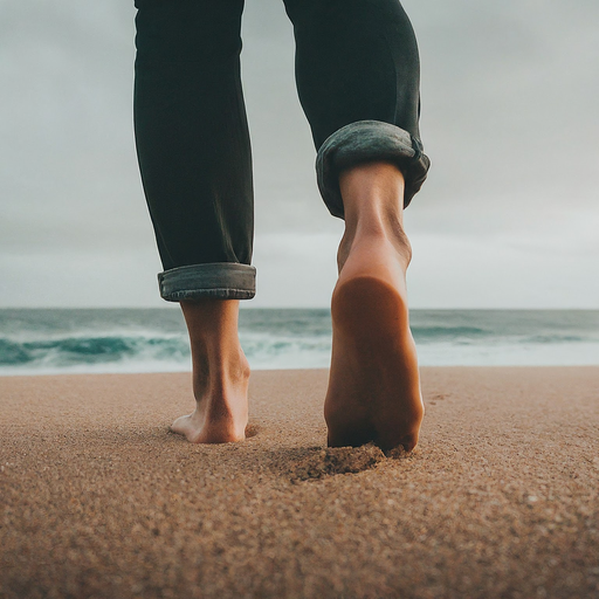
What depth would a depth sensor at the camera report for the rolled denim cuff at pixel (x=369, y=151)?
801 millimeters
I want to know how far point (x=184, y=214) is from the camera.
923 millimeters
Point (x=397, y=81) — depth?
838 millimeters
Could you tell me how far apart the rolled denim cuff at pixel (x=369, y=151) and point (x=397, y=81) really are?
102 millimeters
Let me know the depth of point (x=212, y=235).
932 millimeters
